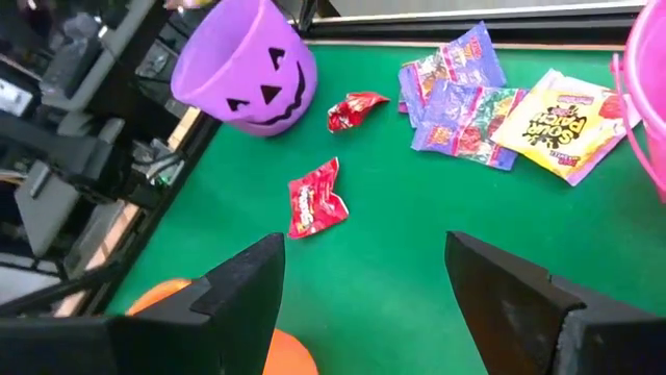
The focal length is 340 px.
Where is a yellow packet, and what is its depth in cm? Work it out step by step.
Position in the image: (563, 129)
Opposite edges: (528, 95), (601, 158)
Size in pixels = sqrt((601 - 528)**2 + (158 - 95)**2) = 96 px
True size ~ 7.6 cm
Distance from the camera = focal length * true size / size in pixels = 340 * 7.6 / 96 = 26.9 cm
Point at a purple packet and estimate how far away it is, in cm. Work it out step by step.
Position in the image: (468, 109)
Opposite edges: (462, 157), (478, 87)
Size in pixels = sqrt((478 - 462)**2 + (157 - 87)**2) = 72 px
True size ~ 6.8 cm
Distance from the camera = focal length * true size / size in pixels = 340 * 6.8 / 72 = 32.1 cm
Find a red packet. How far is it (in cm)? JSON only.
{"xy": [319, 211], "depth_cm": 36.7}
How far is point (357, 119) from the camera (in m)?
0.40
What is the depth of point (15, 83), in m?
2.38
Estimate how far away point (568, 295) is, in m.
0.07
